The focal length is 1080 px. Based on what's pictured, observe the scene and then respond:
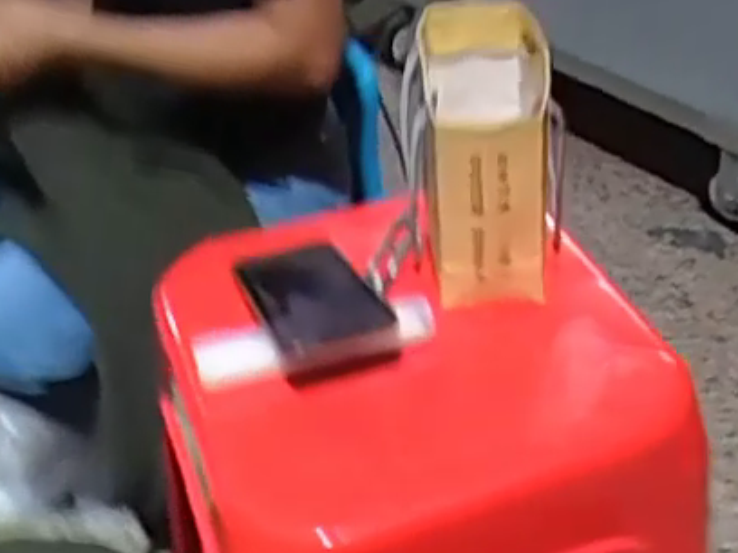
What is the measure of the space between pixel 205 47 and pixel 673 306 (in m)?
0.832

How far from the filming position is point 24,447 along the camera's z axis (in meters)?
1.294

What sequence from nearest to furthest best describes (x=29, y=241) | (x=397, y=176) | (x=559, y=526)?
(x=559, y=526) < (x=29, y=241) < (x=397, y=176)

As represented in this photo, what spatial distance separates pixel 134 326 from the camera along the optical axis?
984 millimetres

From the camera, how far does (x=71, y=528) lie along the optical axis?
4.109 feet

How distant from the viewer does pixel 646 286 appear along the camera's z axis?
61.53 inches

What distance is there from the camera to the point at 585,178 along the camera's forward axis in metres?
1.753

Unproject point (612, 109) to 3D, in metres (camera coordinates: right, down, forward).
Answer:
(0.388, -0.266, 1.699)

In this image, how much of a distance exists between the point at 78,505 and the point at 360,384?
676mm

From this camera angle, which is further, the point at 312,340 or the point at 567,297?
the point at 567,297

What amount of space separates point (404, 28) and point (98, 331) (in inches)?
50.30

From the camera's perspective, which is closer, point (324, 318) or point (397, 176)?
point (324, 318)

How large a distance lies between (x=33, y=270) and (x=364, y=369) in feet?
1.333

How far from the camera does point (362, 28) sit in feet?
6.987

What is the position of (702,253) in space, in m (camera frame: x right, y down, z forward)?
(0.504, -0.034, 1.600)

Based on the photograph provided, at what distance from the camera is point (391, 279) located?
774 mm

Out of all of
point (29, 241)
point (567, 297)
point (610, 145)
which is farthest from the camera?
point (610, 145)

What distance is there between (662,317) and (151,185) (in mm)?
779

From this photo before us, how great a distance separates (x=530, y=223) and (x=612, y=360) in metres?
0.105

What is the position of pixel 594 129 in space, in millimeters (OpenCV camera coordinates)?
(372, -243, 1763)

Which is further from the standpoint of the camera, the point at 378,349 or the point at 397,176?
the point at 397,176

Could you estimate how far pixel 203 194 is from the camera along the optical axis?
1.074m

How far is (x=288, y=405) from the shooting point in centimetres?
67.3
